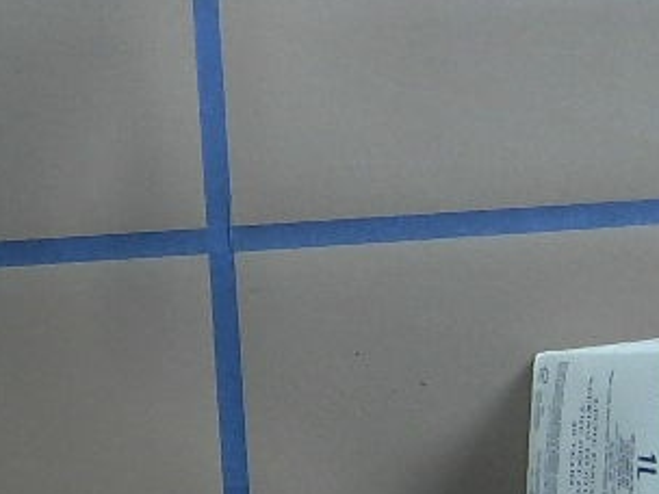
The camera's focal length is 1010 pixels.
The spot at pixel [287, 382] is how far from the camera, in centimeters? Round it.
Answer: Approx. 38 centimeters.
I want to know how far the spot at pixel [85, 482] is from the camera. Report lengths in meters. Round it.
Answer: Approx. 0.37 meters.
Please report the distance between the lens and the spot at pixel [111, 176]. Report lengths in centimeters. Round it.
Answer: Approx. 38 centimeters.
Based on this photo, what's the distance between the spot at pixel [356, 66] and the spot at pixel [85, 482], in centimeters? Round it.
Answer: Approx. 19 centimeters.
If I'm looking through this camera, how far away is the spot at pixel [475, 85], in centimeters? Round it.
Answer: Approx. 40 centimeters.
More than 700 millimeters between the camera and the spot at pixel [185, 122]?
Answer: Nope.
